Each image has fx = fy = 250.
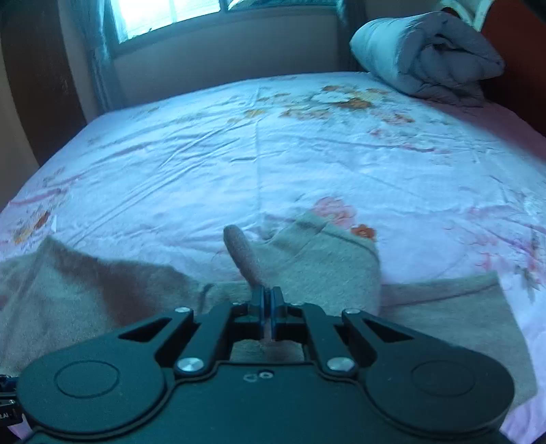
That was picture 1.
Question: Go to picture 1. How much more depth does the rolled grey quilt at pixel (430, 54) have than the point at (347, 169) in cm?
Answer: 16.9

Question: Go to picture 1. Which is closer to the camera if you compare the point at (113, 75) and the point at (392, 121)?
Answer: point at (392, 121)

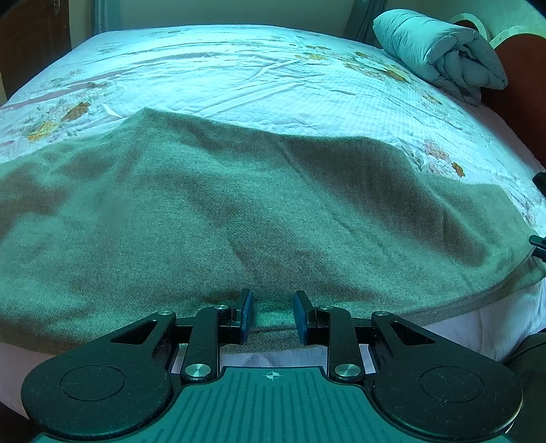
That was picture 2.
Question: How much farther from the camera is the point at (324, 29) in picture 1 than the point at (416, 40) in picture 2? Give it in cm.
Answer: 59.9

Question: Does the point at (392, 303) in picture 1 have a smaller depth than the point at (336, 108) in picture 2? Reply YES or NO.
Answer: YES

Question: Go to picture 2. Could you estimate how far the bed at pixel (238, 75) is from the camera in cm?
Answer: 40.0

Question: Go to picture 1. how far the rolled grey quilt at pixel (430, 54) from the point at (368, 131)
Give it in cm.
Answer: 47.3

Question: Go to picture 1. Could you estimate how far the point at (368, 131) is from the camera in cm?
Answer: 45.6

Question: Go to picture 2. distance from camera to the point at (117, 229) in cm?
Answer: 16.5

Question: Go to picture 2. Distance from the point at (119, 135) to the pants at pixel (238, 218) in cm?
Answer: 16.4

